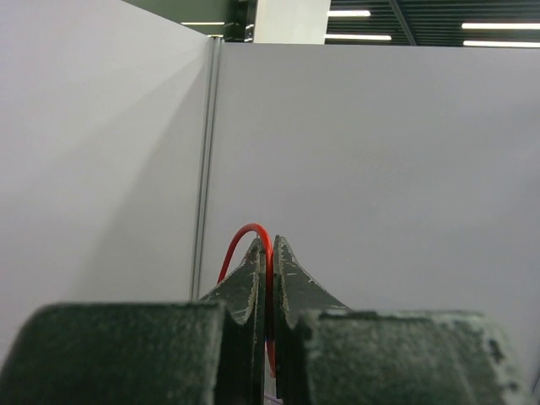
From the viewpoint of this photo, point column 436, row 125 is 0.781 m away.
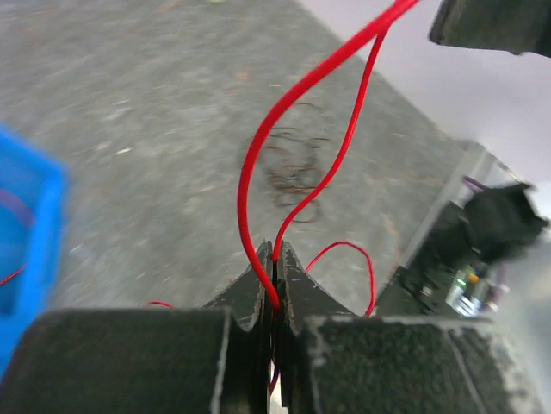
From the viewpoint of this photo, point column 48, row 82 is 0.413 m away.
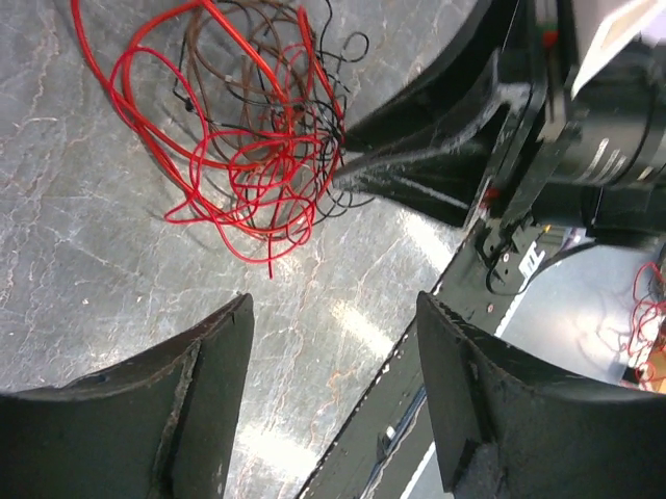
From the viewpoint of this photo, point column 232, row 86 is 0.241 m away.
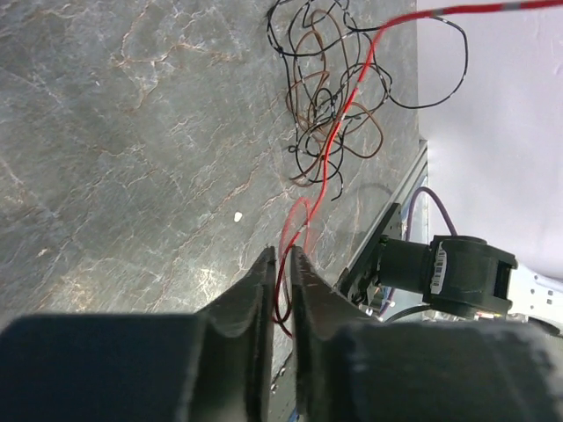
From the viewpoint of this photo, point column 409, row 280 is 0.412 m away.
